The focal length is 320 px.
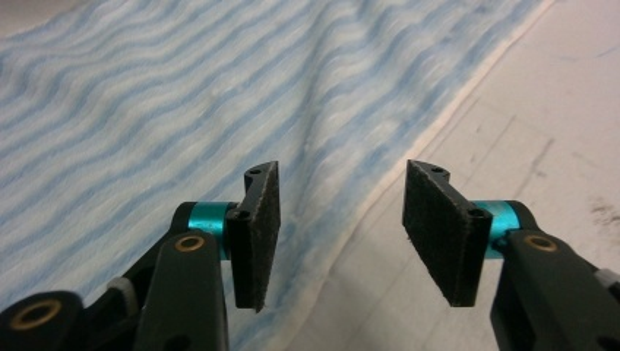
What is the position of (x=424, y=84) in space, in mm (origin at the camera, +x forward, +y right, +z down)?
(172, 63, -50)

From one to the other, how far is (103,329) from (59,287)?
90mm

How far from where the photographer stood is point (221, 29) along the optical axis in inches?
7.86

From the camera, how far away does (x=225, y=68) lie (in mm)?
182

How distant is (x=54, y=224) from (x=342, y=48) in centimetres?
17.0

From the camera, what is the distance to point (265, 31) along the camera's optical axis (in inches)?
7.80

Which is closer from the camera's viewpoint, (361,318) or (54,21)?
(361,318)

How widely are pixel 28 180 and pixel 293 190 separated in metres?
0.124

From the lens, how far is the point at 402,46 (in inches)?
7.44

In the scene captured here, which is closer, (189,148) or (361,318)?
(361,318)

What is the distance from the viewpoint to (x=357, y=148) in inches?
5.91

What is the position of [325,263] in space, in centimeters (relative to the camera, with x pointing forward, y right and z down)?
(12.4, 0.6, 3.4)

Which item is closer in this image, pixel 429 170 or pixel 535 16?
pixel 429 170

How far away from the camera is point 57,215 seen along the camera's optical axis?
0.137 metres

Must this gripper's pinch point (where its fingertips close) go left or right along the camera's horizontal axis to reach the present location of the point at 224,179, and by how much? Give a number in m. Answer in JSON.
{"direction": "left", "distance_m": 0.047}

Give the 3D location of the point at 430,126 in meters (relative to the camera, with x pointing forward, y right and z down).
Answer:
(0.157, 0.061, -0.025)

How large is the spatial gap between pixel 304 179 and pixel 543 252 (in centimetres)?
9.5

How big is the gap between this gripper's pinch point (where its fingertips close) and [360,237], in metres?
0.026

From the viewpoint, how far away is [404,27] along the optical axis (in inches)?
7.82

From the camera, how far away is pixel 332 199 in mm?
137

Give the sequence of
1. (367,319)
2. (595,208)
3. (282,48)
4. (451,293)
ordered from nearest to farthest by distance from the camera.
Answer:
1. (451,293)
2. (367,319)
3. (595,208)
4. (282,48)

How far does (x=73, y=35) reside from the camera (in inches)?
7.90

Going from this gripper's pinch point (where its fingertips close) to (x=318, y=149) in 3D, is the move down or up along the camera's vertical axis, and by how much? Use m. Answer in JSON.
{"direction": "up", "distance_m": 0.021}

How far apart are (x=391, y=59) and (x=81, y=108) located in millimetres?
173

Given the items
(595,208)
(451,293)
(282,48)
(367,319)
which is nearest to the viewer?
(451,293)

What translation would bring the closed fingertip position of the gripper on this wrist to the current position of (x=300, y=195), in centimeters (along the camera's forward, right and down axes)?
(2.7, -1.3, 0.0)

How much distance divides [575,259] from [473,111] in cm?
11.8
